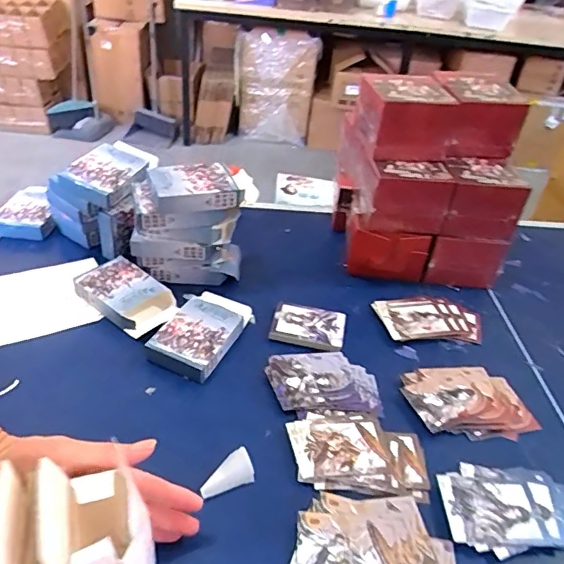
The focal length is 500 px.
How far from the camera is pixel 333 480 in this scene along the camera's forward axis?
0.48 m

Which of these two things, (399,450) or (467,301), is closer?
(399,450)

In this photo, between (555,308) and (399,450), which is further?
(555,308)

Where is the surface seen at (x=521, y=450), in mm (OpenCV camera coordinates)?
(257, 181, 533)

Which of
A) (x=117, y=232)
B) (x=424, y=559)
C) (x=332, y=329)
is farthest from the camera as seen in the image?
(x=117, y=232)

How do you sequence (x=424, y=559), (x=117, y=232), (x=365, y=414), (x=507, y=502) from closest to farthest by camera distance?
(x=424, y=559), (x=507, y=502), (x=365, y=414), (x=117, y=232)

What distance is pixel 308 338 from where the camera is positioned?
62.5 cm

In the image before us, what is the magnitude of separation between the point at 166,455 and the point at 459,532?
28.2 cm

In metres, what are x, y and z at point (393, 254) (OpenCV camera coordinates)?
(0.160, -0.039, 0.717)

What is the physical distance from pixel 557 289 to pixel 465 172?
0.26 m

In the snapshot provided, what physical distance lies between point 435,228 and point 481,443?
12.27 inches

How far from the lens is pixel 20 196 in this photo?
806 millimetres

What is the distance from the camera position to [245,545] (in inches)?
16.84

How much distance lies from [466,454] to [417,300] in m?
0.24

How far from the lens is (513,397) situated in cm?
59.4

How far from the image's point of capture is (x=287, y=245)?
0.83 metres

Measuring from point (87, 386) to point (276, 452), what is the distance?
0.22 metres

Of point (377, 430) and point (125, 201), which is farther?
point (125, 201)

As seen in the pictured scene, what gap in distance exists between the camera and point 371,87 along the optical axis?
2.273ft

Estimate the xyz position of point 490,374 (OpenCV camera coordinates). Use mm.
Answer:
(264, 117, 629)

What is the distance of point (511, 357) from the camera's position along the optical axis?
0.65 meters

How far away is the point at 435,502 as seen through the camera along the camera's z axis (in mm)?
474

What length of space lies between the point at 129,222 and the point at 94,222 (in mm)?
47
